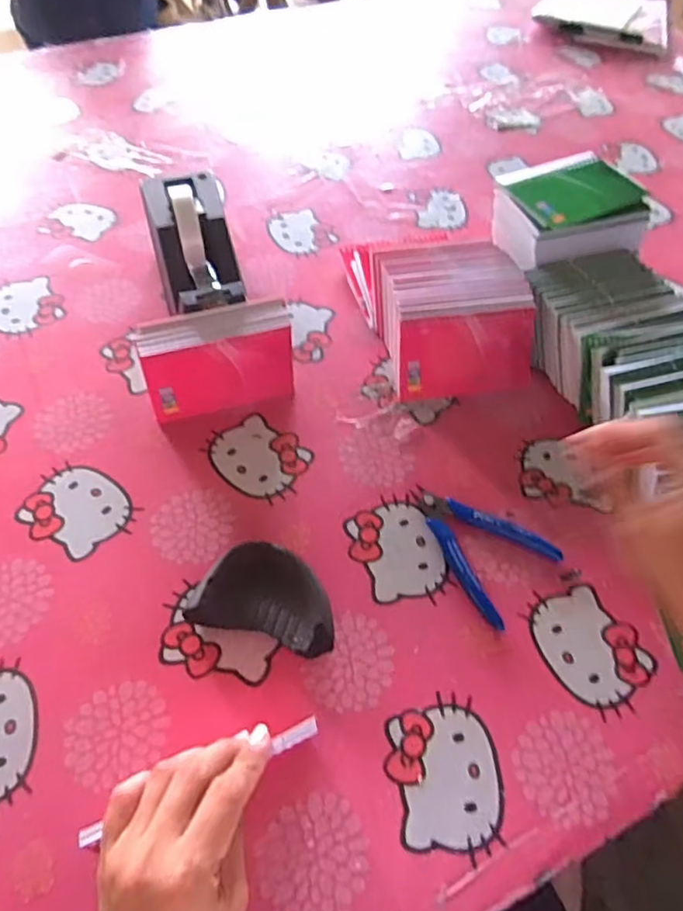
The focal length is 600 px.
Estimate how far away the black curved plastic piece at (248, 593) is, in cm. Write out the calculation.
Opposite edges: (187, 601), (334, 644)
True size: about 11.3 cm
Size in pixels = sqrt((334 - 187)^2 + (644 - 601)^2) = 153 px
Distance from the camera = focal length * true size / size in pixels = 600 * 11.3 / 153 = 44.3 cm
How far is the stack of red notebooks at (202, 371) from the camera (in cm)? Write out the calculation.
Opposite edges: (136, 368), (292, 338)
True size: about 14.2 cm
Size in pixels = sqrt((292 - 136)^2 + (368 - 338)^2) = 159 px
Distance from the camera = focal length * true size / size in pixels = 600 * 14.2 / 159 = 53.6 cm
